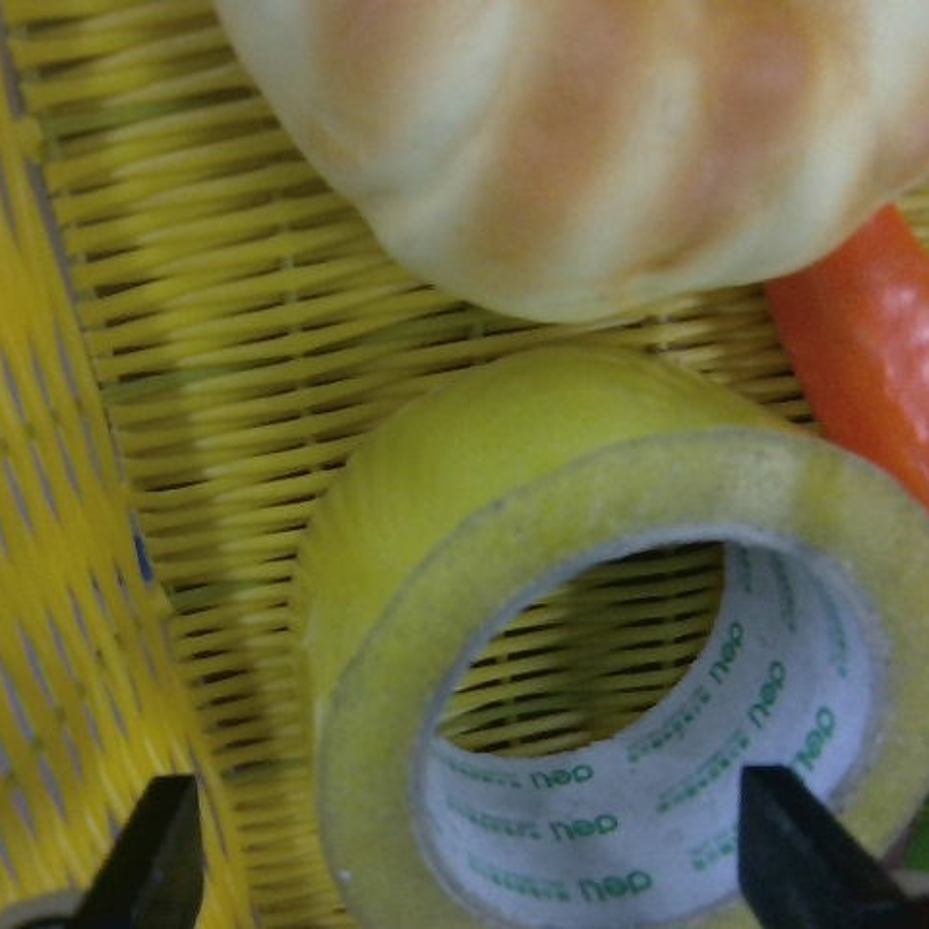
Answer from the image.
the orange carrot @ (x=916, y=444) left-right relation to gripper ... right
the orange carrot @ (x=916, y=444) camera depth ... 15.8 centimetres
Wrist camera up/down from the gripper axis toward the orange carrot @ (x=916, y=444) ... up
